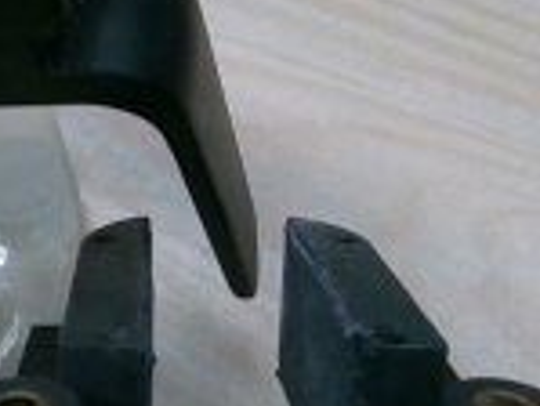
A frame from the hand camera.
What's the camera depth reading for the surface at <270, 360> in meters? Just the number. -> 0.138
the surface at <193, 299> vs the surface at <255, 128>, which is further away -> surface at <255, 128>
Let me know the depth of the surface at <16, 400>. Give it in meters. Just the number. -> 0.067
If you stretched a string from the surface at <16, 400> straight to the surface at <270, 360>, how long would it be in meters? Just the number. -> 0.075
The surface at <190, 378> — depth in meters? Just the number. -> 0.136
How far is the surface at <498, 226> away from the surface at <190, 378> in meters? Just the number. -> 0.064
Roughly how far is the surface at <193, 299> from the surface at <255, 128> in the actual scene in meters? Just the number. -> 0.041
